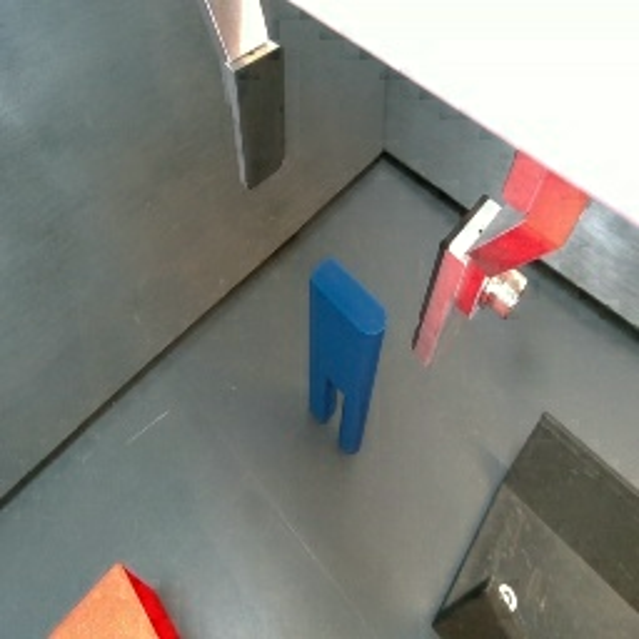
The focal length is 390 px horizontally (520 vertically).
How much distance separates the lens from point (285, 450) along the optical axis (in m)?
0.249

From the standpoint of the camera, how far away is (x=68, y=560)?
217mm

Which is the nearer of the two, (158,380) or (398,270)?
(158,380)

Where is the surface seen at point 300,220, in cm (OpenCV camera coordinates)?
(-1.0, -6.4, 33.0)

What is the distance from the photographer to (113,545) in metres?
0.221

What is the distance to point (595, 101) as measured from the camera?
0.061m

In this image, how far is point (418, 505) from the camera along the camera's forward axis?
0.235 meters

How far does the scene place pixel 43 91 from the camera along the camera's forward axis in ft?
0.753

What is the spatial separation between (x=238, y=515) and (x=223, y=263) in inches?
5.39

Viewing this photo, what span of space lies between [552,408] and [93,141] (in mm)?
331

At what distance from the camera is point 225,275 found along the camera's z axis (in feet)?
0.968

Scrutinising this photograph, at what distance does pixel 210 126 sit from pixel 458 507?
25.6 cm

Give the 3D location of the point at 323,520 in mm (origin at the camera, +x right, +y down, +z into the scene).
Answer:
(7, 88, 230)

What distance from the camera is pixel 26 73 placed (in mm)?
225

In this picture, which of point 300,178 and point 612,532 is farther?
point 300,178

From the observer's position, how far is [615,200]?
2.51 inches

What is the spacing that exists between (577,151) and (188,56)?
0.275 m

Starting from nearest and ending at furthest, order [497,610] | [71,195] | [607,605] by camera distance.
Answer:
[497,610] → [607,605] → [71,195]

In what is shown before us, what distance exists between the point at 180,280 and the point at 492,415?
0.227 metres

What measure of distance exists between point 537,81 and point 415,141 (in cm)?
32.1

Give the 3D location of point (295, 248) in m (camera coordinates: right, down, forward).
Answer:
(-0.014, -0.047, 0.330)

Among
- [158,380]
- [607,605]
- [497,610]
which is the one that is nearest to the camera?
[497,610]
